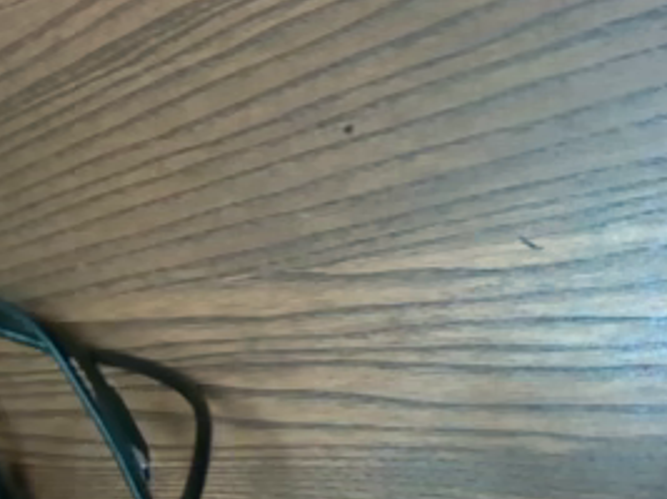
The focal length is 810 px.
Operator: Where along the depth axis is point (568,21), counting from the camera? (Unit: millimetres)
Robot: 216 millimetres
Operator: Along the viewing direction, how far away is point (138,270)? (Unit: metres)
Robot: 0.276 metres
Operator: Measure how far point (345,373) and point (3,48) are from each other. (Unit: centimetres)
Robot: 19.7 centimetres
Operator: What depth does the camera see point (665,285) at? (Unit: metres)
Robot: 0.199 metres
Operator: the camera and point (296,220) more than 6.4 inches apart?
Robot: yes
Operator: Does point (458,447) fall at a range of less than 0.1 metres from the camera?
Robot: no
